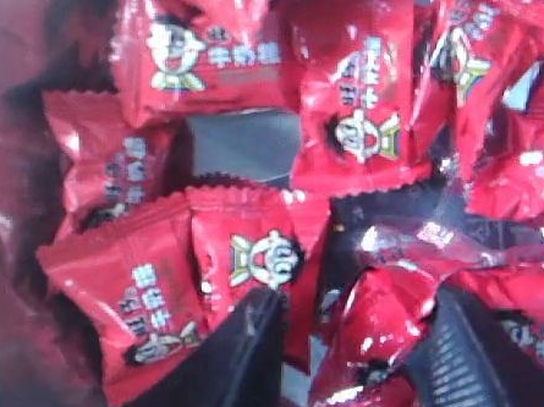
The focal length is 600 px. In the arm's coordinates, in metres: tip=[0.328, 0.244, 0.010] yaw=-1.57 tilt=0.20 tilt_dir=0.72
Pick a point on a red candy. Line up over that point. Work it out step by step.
Red candy: at (355, 33)
Where the gripper would land: (362, 317)
Gap right in the image ≈ -0.003 m
Gap up in the image ≈ 0.058 m
Image right, in the arm's axes = (cos(yaw), sin(yaw)) = (cos(-1.57), sin(-1.57)) = (0.001, -1.000)
Image up, in the arm's axes = (-sin(yaw), cos(yaw)) = (1.000, 0.001)
Move = gap right · image right + gap up · image up = -0.003 · (0.001, -1.000) + 0.058 · (1.000, 0.001) = (0.058, 0.003) m
New position = tip + move = (0.328, 0.244) + (0.058, 0.003) = (0.386, 0.247) m
Length of the move = √(0.058² + 0.003²) = 0.058 m
Lined up already (within 0.02 m)? 0.058 ≥ 0.02, so no
